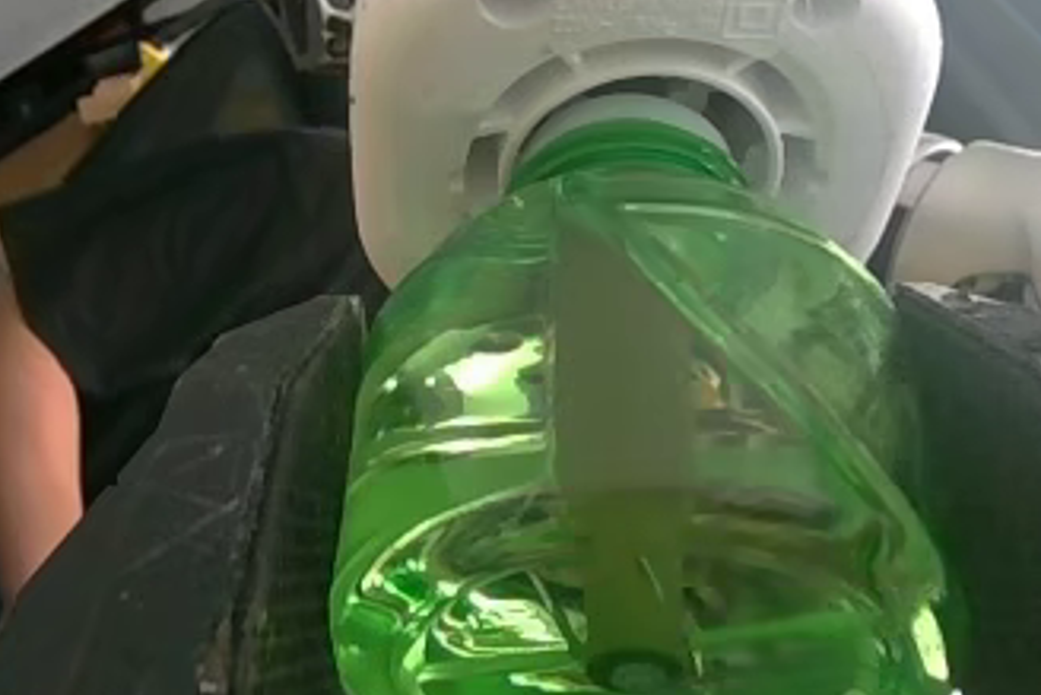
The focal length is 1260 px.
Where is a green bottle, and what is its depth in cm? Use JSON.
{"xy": [639, 566], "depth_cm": 8.7}
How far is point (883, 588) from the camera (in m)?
0.086
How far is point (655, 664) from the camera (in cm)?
9.3
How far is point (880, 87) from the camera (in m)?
0.109
